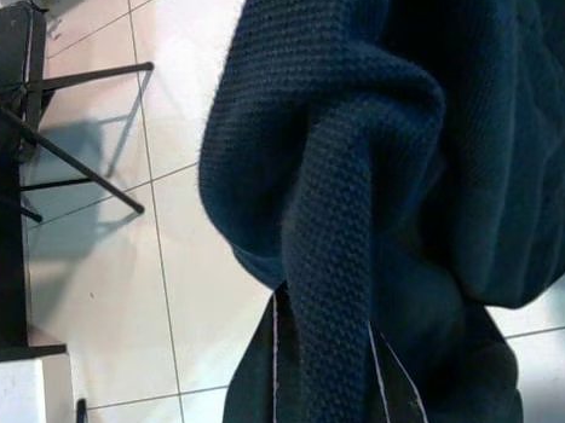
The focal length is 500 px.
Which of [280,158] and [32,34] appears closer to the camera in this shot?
[280,158]

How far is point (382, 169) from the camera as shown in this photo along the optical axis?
7.2 centimetres

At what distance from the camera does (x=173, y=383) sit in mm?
1052

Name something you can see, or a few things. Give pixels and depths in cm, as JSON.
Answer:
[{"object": "garment", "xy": [346, 299], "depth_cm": 6.5}]

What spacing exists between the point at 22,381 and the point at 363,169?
3.991 ft

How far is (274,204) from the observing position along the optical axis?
0.084m

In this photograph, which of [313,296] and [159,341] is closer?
[313,296]

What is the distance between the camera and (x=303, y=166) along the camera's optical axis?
0.227 feet

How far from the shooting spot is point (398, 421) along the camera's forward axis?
6.6 centimetres

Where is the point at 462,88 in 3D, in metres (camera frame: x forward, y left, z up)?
(0.092, -0.034, 0.023)

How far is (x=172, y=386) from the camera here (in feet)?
3.448

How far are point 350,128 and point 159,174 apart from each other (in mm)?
1166

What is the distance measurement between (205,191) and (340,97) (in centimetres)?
2.9

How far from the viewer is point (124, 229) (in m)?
1.186

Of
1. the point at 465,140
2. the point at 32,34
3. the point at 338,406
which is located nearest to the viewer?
the point at 338,406

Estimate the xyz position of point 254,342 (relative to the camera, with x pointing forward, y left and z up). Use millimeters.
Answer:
(84, 5, -23)

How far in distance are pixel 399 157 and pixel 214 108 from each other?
30 millimetres

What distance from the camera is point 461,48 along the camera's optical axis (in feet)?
0.284
